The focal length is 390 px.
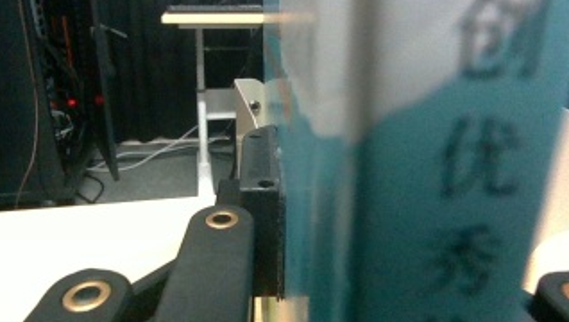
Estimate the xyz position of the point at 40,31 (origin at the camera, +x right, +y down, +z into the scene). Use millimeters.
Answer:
(-1082, -575, 1625)

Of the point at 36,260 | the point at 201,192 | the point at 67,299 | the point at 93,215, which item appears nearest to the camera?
the point at 67,299

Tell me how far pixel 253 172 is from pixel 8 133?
1.43 m

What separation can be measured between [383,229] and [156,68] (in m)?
2.08

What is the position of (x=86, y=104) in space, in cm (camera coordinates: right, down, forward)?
(-94.8, -27.0, 179.1)

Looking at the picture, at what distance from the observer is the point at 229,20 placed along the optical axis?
53.25 inches

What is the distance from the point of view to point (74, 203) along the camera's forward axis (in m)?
1.50

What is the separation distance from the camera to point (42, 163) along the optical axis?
51.25 inches

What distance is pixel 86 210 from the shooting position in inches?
16.50

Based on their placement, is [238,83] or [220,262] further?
[238,83]

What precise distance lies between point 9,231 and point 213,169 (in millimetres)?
1556

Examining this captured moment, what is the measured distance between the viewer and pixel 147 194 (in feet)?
5.40

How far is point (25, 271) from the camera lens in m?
0.33

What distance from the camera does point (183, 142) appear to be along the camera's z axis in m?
2.07

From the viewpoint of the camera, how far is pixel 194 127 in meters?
2.07

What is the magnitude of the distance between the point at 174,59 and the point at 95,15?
0.70 m

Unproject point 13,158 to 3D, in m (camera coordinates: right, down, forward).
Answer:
(-0.911, -0.009, 1.242)

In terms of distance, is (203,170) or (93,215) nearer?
(93,215)

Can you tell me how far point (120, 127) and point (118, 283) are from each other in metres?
2.16

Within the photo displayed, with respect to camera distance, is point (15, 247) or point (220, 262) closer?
point (220, 262)

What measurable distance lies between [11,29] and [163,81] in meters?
0.93

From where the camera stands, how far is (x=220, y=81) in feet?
6.32

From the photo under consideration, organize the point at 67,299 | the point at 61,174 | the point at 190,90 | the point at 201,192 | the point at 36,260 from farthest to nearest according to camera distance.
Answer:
the point at 190,90 → the point at 201,192 → the point at 61,174 → the point at 36,260 → the point at 67,299
